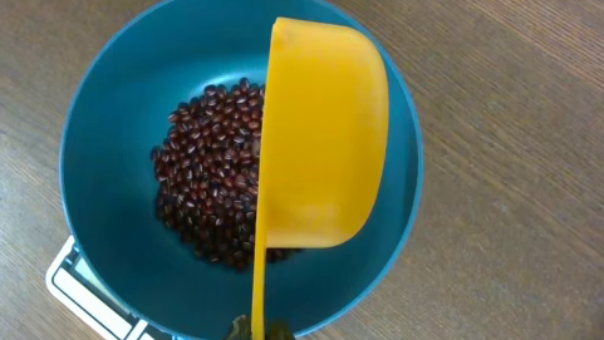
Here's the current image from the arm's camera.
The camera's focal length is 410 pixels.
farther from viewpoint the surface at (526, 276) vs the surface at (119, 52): The surface at (526, 276)
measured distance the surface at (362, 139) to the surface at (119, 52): 5.8 in
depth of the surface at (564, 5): 11.9 in
